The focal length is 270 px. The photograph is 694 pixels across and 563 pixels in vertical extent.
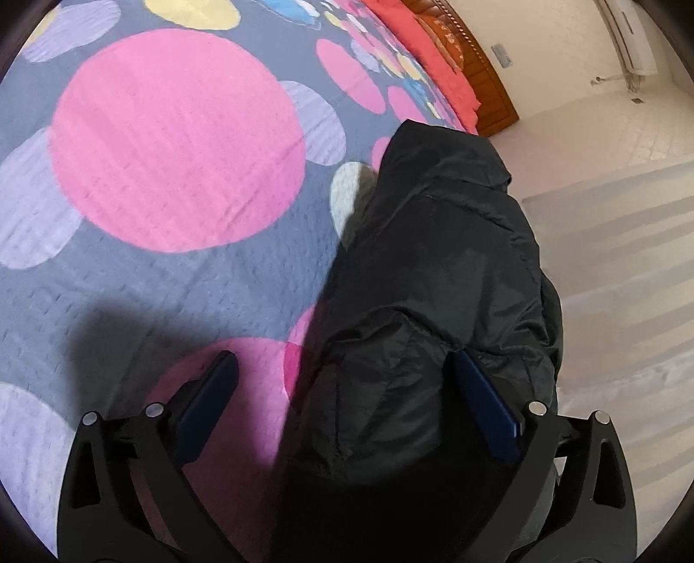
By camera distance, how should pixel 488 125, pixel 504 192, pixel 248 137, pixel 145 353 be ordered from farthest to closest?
pixel 488 125
pixel 504 192
pixel 248 137
pixel 145 353

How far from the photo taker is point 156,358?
3.15 inches

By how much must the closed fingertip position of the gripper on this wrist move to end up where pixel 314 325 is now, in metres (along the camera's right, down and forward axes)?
(-0.019, -0.009, 0.019)

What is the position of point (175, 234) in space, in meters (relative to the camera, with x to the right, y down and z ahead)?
(-0.074, -0.020, 0.096)

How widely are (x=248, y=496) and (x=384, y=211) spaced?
0.171 m

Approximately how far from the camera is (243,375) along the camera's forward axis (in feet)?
0.357

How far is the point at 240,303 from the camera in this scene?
4.57 inches

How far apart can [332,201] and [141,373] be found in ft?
0.523

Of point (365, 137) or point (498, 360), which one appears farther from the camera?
point (365, 137)

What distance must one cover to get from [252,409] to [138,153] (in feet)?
0.425

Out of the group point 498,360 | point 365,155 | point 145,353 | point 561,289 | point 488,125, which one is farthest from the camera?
point 488,125

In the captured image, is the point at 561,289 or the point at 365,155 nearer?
the point at 365,155

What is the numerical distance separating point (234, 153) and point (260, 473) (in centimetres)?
16.5

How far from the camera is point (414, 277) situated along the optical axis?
0.117m

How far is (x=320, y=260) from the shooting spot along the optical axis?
6.45 inches

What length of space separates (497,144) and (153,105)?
184.9 cm

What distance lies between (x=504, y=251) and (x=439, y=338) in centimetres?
6.8

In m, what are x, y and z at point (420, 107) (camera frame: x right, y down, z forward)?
(0.156, -0.374, 0.476)

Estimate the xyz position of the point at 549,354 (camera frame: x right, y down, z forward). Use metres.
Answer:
(0.114, 0.042, 0.116)

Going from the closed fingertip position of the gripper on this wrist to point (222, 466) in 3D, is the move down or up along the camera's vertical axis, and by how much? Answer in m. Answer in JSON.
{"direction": "down", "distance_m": 0.045}

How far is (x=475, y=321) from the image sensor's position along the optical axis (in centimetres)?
11.5

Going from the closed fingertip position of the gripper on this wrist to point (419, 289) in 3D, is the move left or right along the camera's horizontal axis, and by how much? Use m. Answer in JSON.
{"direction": "right", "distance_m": 0.031}

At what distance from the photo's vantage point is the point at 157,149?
0.090 metres

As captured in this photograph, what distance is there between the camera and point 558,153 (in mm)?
962

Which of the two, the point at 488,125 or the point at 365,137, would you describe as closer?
the point at 365,137

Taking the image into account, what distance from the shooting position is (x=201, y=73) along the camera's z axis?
0.110 meters

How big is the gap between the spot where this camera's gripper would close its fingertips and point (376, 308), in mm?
32
